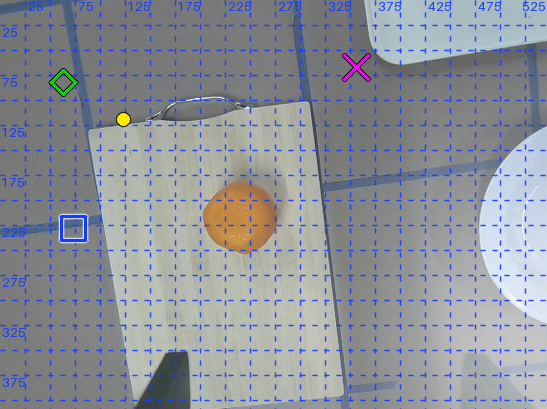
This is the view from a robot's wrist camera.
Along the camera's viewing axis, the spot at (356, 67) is 47 centimetres out.
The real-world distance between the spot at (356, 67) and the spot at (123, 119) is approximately 26 centimetres.
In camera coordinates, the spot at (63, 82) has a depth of 50 centimetres.
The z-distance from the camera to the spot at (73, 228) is 52 centimetres.
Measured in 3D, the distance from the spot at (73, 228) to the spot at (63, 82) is 16 centimetres.
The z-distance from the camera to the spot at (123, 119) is 50 centimetres.
